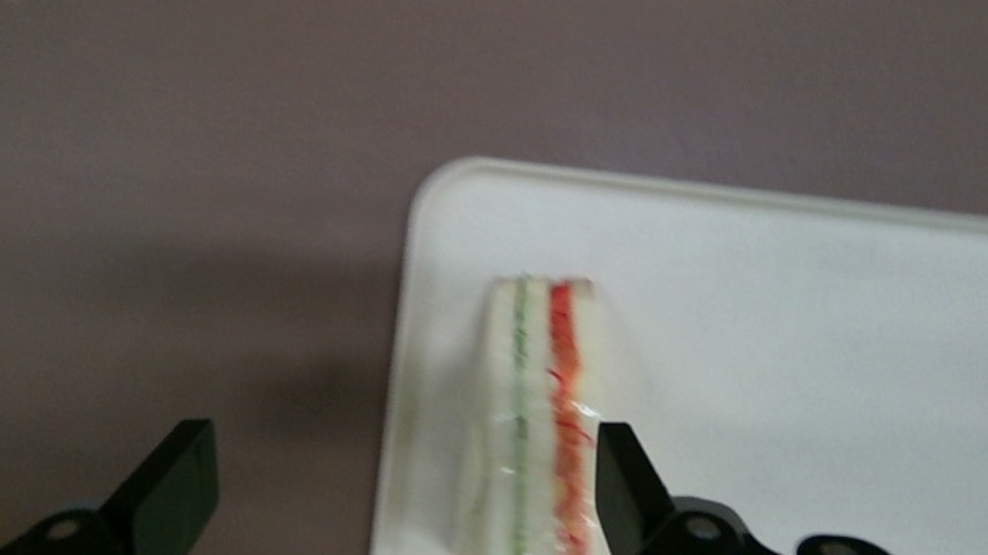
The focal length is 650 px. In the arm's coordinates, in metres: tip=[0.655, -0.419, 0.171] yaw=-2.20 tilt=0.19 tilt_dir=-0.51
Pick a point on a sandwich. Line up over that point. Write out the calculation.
Sandwich: at (537, 472)
Going straight down, the gripper lands at: (441, 334)
Gap right in the picture ~ 0.044 m
Gap up in the picture ~ -0.057 m
Picture right, in the arm's axes = (cos(yaw), sin(yaw)) = (cos(-2.20), sin(-2.20)) = (-0.589, -0.808)
Picture up, in the arm's axes = (-sin(yaw), cos(yaw)) = (0.808, -0.589)
Move = gap right * picture right + gap up * picture up = 0.044 * (-0.589, -0.808) + (-0.057) * (0.808, -0.589) = (-0.072, -0.002) m
Target = tip + move = (0.655, -0.419) + (-0.072, -0.002) = (0.583, -0.421) m
Distance to move = sqrt((-0.072)**2 + (-0.002)**2) = 0.072 m
Already lined up (within 0.02 m)? 0.072 >= 0.02, so no
